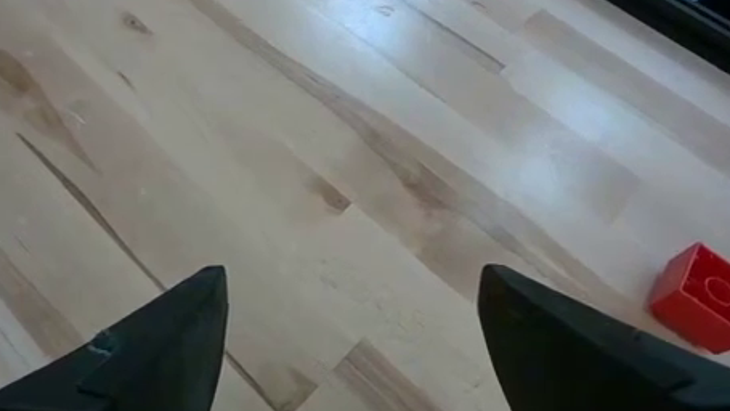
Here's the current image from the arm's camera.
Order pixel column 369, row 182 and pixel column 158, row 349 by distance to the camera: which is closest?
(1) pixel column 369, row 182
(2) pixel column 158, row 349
(2)

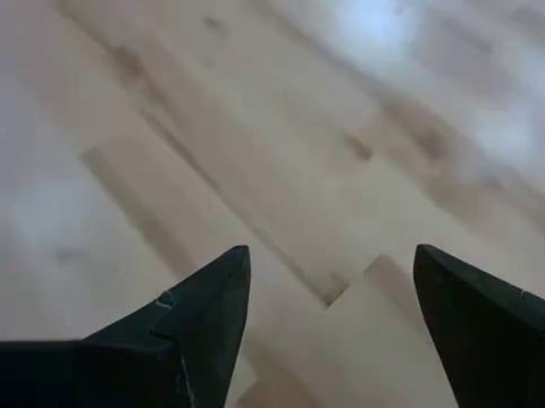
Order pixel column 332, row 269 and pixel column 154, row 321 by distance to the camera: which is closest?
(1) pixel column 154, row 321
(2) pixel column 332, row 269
(1)

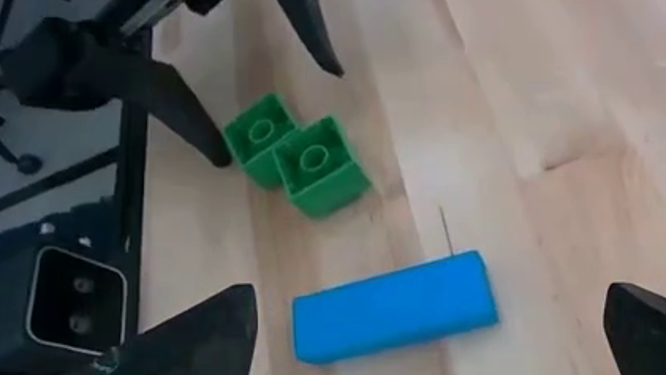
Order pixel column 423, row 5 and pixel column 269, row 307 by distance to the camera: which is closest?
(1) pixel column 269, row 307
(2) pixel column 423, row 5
(1)

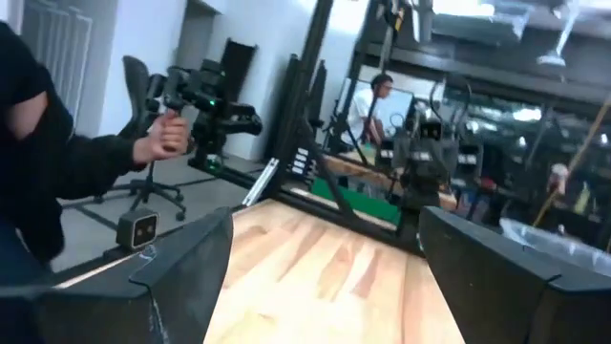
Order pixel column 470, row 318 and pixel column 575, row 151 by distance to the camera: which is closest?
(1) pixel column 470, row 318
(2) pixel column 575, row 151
(1)

